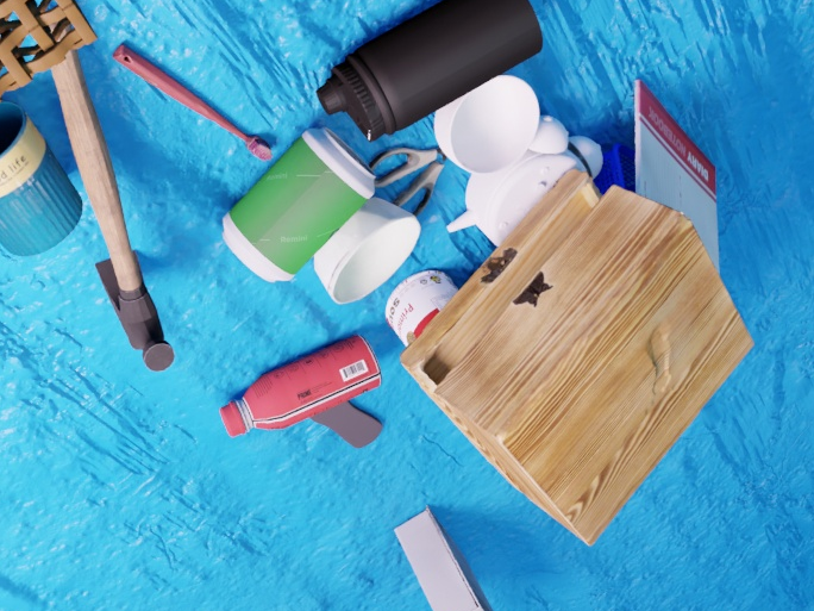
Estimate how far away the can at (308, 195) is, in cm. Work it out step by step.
Opposite edges: (351, 150), (241, 262)
Actual size parallel to the image plane ≈ 14.8 cm
Size in pixels = √((351 - 241)² + (262 - 150)²) = 157 px
Focal length ≈ 1090 px
Distance from the camera = focal length · actual size / size in pixels = 1090 · 14.8 / 157 = 102.8 cm
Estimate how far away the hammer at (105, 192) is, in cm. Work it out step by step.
Opposite edges: (56, 64), (155, 371)
Actual size parallel to the image plane ≈ 27.5 cm
Size in pixels = √((155 - 56)² + (371 - 64)²) = 323 px
Distance from the camera = focal length · actual size / size in pixels = 1090 · 27.5 / 323 = 92.8 cm
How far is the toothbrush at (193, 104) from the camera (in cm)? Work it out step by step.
Opposite edges: (115, 49), (272, 157)
Actual size parallel to the image plane ≈ 16.9 cm
Size in pixels = √((272 - 115)² + (157 - 49)²) = 191 px
Distance from the camera = focal length · actual size / size in pixels = 1090 · 16.9 / 191 = 96.4 cm
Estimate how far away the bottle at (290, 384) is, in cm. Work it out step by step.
Opposite edges: (228, 434), (379, 369)
Actual size parallel to the image plane ≈ 18.0 cm
Size in pixels = √((379 - 228)² + (434 - 369)²) = 164 px
Distance from the camera = focal length · actual size / size in pixels = 1090 · 18.0 / 164 = 119.6 cm
